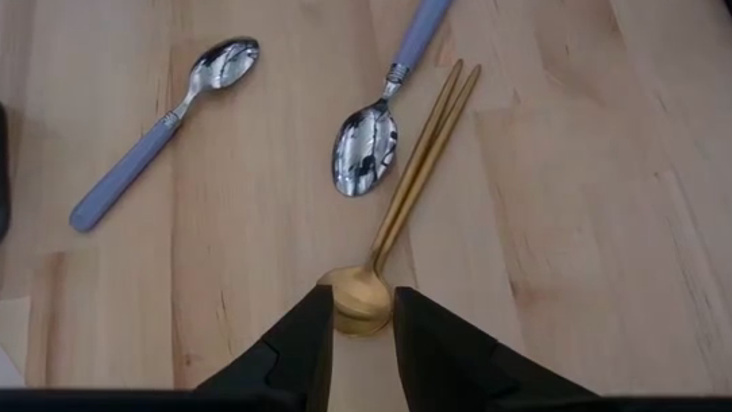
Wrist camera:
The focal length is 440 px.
Does the distance from the fingertips to the gold spoon at pixel (361, 289), in a straight line, come to at most 3 in? True or false?
Answer:
False
Hey, if I nudge the gripper 4 in forward, are the fingertips going to end up past the silver spoon at pixel (226, 61)? True or false?
Answer:
False
Determine whether the handle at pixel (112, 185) lies to the right or left of the gripper in image coordinates.
Answer:
Left
Right or left? Which way must the silver spoon at pixel (226, 61) be moved for it to appear horizontally centred in the photo?
Answer:
Right
If the gripper travels 4.9 in the way it's pointing, do its fingertips stop short of the point level with the handle? True or false?
Answer:
True
To get the gold spoon at pixel (361, 289) to the silver spoon at pixel (226, 61), which way does it have to go in the frame: down or up?
Answer:
Up
